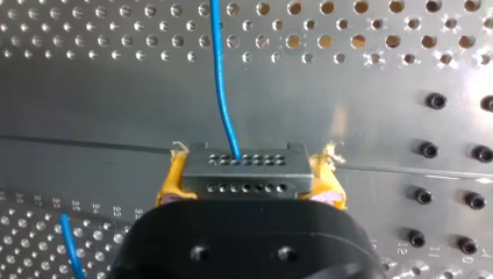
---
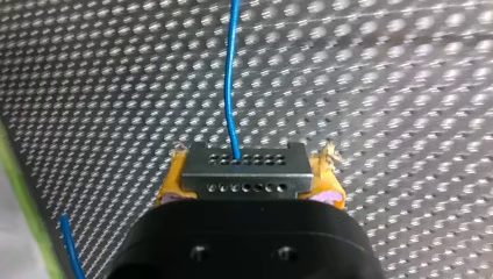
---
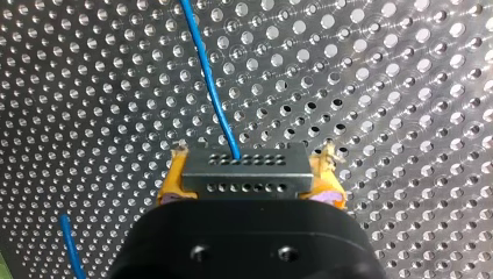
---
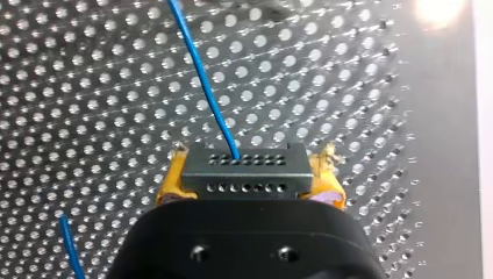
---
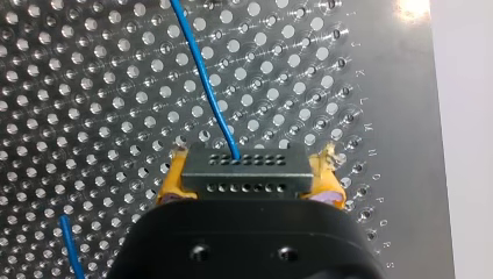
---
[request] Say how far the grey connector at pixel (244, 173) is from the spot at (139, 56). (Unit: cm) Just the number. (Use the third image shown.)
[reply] 22.4
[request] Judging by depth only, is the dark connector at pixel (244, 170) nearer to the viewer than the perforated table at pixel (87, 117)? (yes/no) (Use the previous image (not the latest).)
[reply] Yes.
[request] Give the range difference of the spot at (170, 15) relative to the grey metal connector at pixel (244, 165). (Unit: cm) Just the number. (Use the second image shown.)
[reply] 21.9
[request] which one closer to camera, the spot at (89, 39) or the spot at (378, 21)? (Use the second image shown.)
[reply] spot at (378, 21)
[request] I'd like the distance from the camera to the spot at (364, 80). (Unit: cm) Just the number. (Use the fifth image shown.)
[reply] 24.8
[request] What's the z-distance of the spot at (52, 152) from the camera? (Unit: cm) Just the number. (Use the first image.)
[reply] 29.4
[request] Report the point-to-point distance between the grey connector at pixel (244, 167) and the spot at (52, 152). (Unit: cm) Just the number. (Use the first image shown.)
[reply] 24.1
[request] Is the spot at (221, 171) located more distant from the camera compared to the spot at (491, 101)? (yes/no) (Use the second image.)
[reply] No.
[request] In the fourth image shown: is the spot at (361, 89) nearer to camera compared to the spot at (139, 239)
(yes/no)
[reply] No.
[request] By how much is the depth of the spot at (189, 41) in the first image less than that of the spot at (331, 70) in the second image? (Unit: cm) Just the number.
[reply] 5.9
